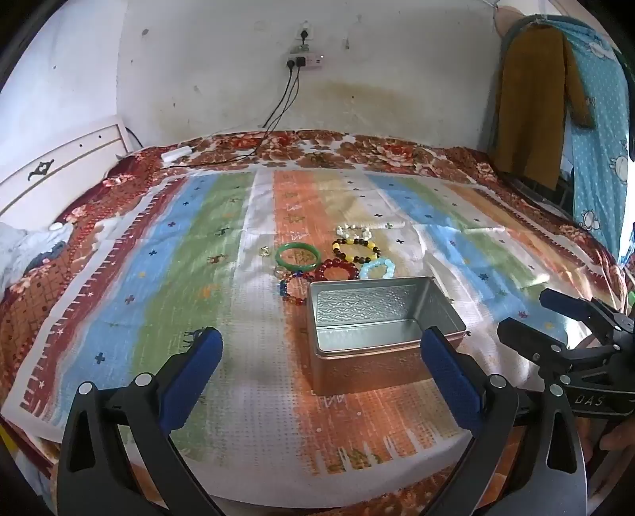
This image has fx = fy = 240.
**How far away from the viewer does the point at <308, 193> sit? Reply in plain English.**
Maybe 61.6 centimetres.

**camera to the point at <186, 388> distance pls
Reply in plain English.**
Roughly 6.9 centimetres.

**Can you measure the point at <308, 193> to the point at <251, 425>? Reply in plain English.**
That's roughly 54.9 centimetres.

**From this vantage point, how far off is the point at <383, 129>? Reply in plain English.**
Maybe 108.6 centimetres.

